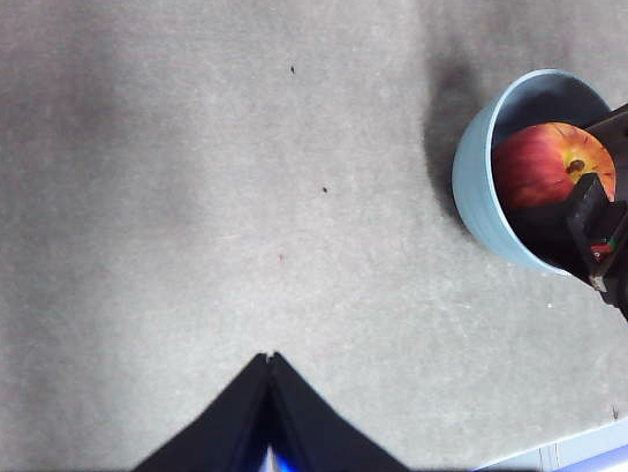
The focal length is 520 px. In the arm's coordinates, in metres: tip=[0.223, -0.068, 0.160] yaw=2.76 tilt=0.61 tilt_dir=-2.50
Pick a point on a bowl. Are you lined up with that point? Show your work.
Bowl: pixel (473, 182)
Going straight down, the gripper lands at: (168, 366)
Offset right in the image ≈ 0.158 m
Offset up in the image ≈ 0.098 m
Image right, in the arm's axes = (cos(yaw), sin(yaw)) = (cos(2.76), sin(2.76)) = (-0.928, 0.372)
Image up, in the arm's axes = (-sin(yaw), cos(yaw)) = (-0.372, -0.928)
Move = offset right · image right + offset up · image up = 0.158 · (-0.928, 0.372) + 0.098 · (-0.372, -0.928) = (-0.183, -0.032) m
Goal = tip + move = (0.223, -0.068) + (-0.183, -0.032) = (0.040, -0.100) m
Length of the move = √((-0.183)² + (-0.032)²) = 0.186 m
Lined up (within 0.02 m)? 0.186 ≥ 0.02, so no
